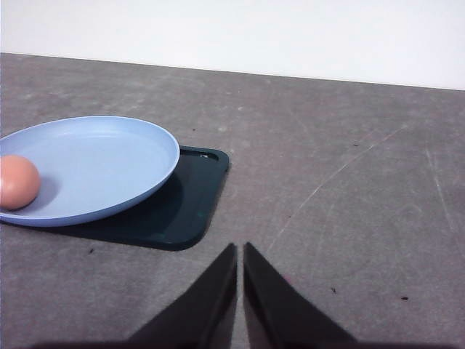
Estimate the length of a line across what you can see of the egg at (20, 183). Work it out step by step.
Real span ≈ 4.8 cm
Edges: (20, 156), (20, 207)
Span in the image = 207 − 156 = 51 px
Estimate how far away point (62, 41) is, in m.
0.722
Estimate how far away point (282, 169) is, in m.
0.390
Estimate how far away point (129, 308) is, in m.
0.230
